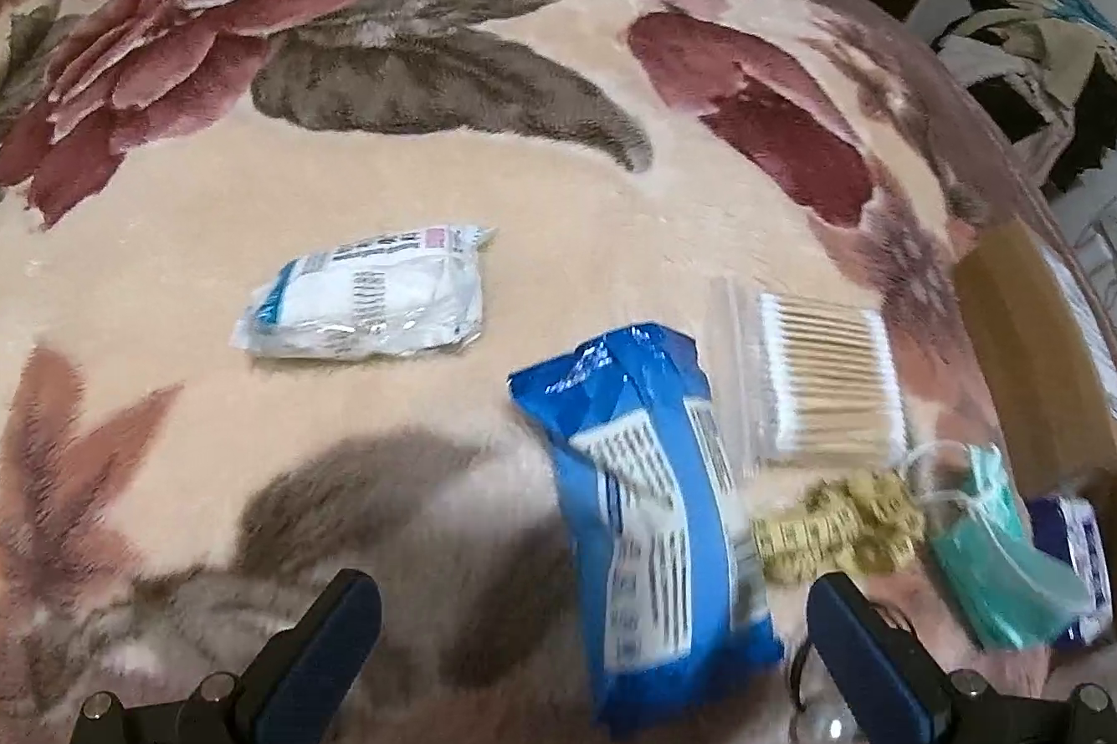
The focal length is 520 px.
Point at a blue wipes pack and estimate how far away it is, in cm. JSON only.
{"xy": [660, 507], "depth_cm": 13.6}
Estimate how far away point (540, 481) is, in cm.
16.6
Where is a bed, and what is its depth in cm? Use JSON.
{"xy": [182, 392], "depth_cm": 15.5}
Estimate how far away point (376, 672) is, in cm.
13.4
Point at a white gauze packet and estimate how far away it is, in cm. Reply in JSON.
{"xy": [363, 303], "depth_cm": 15.7}
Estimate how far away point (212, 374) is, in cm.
16.0
